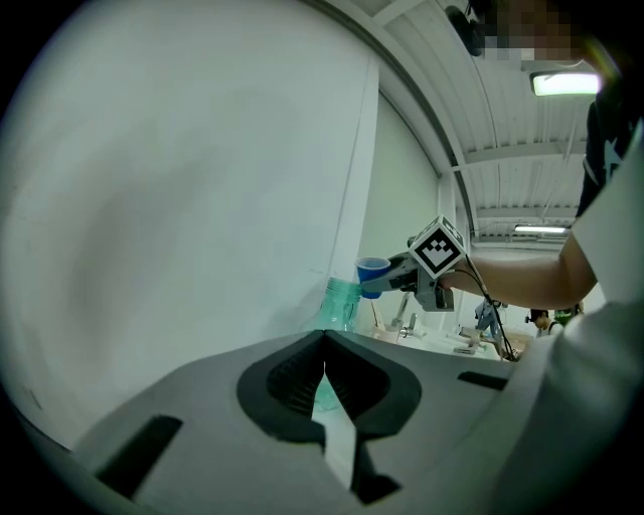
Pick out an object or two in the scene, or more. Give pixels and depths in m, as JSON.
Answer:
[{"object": "container", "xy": [338, 301], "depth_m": 0.244}]

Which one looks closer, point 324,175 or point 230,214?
point 230,214

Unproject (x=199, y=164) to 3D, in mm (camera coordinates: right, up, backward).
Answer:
(-223, 170, -208)

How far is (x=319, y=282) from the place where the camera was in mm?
371

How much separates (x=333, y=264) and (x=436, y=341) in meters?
0.733

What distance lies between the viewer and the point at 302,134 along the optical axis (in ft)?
1.052

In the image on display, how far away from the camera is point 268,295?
30.0cm

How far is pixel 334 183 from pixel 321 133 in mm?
153

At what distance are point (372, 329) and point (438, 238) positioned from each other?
0.368 metres

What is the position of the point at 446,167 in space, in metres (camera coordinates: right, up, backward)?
(1.655, 1.186, -1.501)

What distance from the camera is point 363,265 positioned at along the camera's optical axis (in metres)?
0.301

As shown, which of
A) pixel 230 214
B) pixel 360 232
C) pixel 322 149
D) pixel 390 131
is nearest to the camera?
pixel 230 214

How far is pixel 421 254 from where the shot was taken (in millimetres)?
203

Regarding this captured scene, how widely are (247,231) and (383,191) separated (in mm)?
748

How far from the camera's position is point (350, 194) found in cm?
41.7

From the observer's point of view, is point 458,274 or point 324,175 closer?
point 458,274

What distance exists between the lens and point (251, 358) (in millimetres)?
67

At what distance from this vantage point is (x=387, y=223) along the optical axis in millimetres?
778
